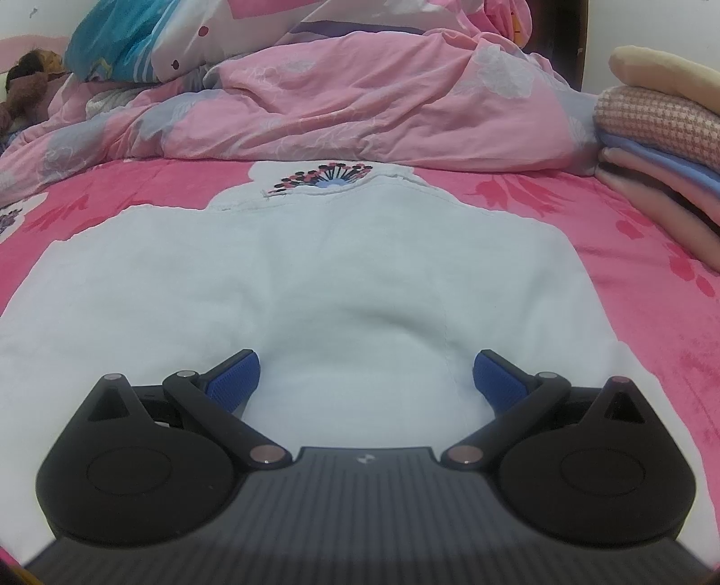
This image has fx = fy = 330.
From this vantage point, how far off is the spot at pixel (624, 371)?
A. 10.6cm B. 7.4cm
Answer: A.
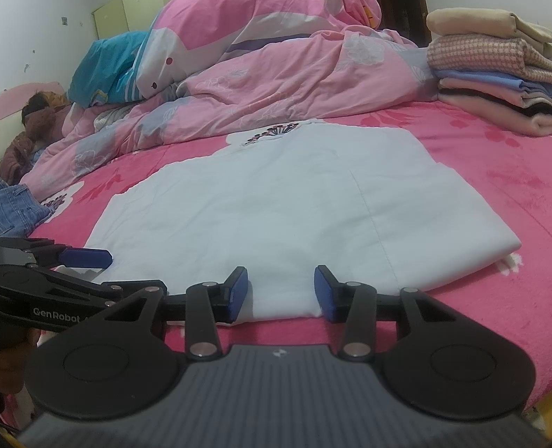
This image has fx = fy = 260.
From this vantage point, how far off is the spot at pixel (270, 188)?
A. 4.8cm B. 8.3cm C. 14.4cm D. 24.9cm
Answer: D.
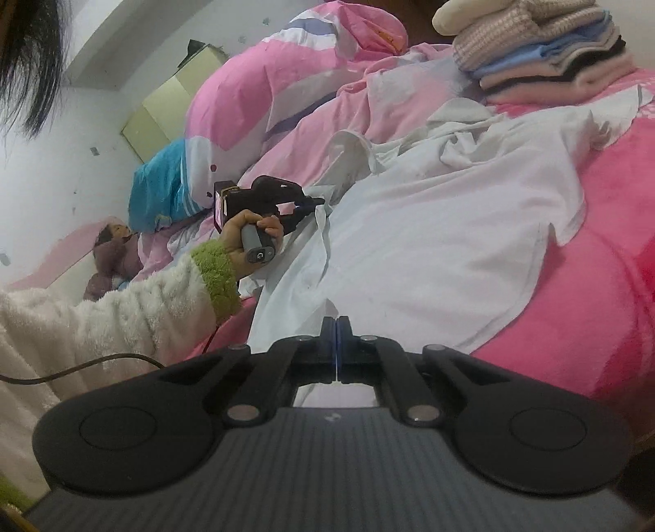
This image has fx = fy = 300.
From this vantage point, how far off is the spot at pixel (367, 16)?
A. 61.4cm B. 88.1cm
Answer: A.
